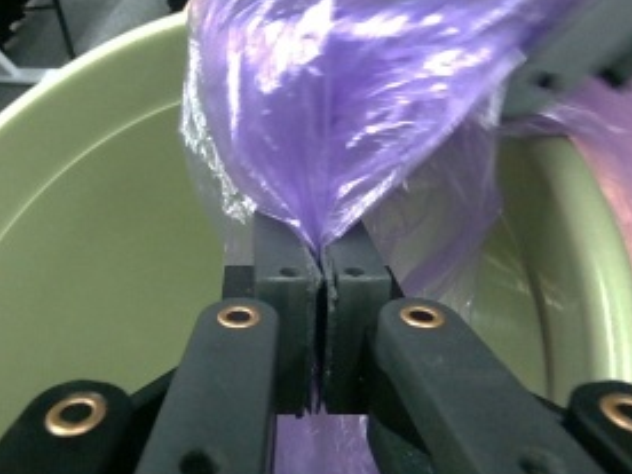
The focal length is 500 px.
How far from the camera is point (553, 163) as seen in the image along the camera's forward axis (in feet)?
0.388

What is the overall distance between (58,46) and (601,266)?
6.916 ft

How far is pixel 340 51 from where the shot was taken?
99 mm

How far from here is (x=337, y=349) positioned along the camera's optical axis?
8.5cm

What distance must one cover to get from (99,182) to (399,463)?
175 mm

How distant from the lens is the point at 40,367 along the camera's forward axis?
201mm

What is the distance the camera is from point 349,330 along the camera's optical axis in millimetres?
83

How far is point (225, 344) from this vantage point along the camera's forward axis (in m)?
0.064

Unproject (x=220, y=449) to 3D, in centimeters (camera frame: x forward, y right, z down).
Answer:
(5.0, -1.0, 2.2)

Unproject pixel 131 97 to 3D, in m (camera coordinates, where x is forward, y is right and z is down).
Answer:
(0.185, -0.072, -0.054)

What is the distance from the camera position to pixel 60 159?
0.619ft

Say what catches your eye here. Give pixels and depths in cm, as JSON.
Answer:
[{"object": "purple bag", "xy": [351, 108], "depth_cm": 10.0}, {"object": "green bin", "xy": [40, 291], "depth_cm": 20.0}]

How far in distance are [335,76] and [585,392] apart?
6.8cm

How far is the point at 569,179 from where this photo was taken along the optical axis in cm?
11.5

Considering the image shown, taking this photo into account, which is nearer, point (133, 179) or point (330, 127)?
point (330, 127)

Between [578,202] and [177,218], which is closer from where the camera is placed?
[578,202]

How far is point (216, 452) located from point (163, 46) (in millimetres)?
159
